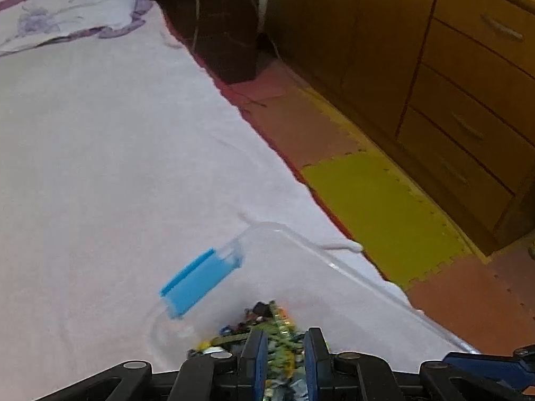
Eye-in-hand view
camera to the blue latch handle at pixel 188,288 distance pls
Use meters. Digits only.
0.385
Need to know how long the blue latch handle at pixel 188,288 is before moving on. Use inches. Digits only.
3.1
